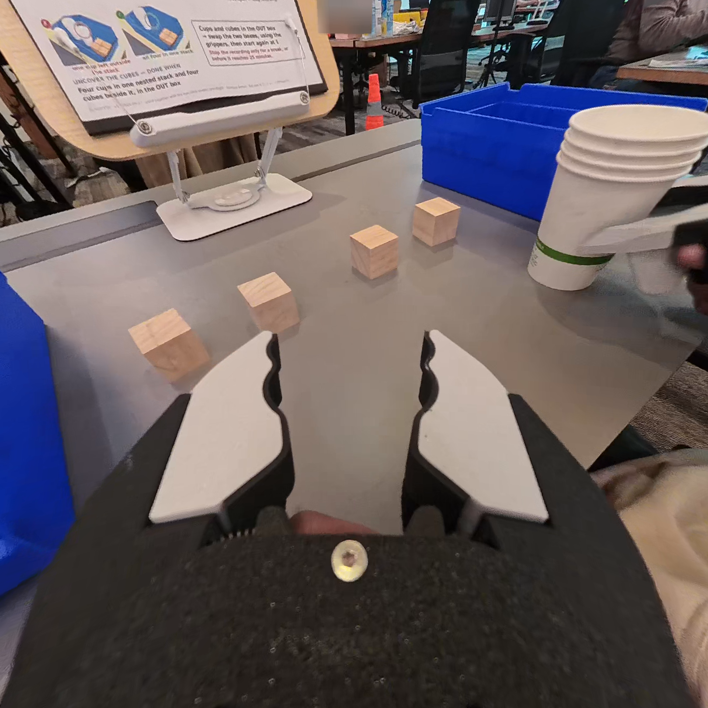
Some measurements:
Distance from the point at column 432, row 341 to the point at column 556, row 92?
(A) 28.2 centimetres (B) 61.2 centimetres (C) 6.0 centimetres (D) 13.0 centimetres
B
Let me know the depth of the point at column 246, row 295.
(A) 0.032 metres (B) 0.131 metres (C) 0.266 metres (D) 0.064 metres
C
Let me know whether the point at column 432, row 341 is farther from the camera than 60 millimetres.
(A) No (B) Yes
B
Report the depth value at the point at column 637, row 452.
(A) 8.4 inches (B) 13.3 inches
B
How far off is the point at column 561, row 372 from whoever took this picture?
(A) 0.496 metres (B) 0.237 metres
B
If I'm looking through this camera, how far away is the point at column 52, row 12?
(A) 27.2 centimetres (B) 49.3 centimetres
A
